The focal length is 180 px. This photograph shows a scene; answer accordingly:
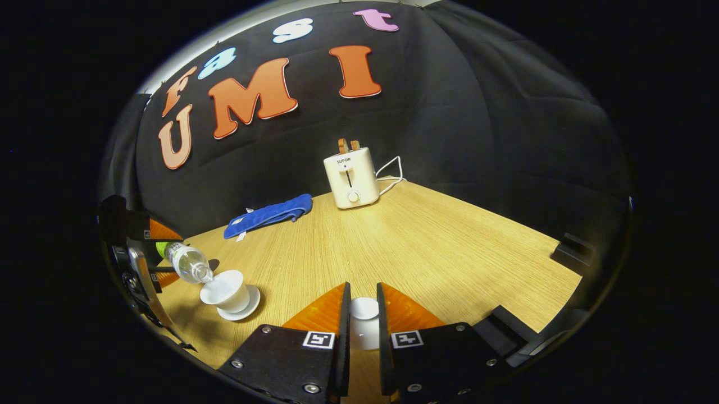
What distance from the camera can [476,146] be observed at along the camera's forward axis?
23.65 inches

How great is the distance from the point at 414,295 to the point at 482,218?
0.740ft

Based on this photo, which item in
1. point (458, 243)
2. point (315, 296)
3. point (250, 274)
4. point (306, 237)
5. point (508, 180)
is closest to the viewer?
point (315, 296)

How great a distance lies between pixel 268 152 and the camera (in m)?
0.65

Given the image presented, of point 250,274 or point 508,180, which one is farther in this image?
point 508,180

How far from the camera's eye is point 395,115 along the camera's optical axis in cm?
68.8

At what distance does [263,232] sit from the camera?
52.7cm

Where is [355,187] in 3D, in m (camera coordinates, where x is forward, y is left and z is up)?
(0.507, 0.013, 0.063)

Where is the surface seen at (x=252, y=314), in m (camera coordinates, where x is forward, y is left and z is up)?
(0.181, 0.155, -0.175)

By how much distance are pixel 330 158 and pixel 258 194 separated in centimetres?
44.7

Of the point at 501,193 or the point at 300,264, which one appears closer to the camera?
the point at 300,264

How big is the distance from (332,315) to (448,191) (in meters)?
0.80

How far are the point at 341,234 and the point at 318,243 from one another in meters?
0.06

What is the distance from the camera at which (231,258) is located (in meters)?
0.38

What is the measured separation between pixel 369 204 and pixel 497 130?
0.65 meters

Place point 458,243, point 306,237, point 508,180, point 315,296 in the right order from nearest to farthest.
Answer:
point 315,296, point 458,243, point 306,237, point 508,180

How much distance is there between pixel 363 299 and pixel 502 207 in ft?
2.68

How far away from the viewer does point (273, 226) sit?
56.5cm

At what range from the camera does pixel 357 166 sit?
19.15 inches

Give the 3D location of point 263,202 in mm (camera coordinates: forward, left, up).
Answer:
(742, 440, 24)

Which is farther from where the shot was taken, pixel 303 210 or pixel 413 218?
pixel 303 210

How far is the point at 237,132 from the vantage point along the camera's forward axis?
1.874 feet

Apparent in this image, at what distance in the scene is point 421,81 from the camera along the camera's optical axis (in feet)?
1.94
